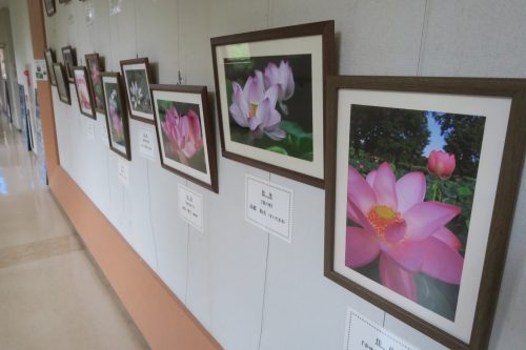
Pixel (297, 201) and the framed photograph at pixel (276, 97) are thirty-two centimetres apart.
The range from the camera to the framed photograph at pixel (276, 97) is one hundred thirty-seven centimetres.
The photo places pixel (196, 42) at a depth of one hundred eighty-four centimetres.
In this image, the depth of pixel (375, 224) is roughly one hundred fifteen centimetres.
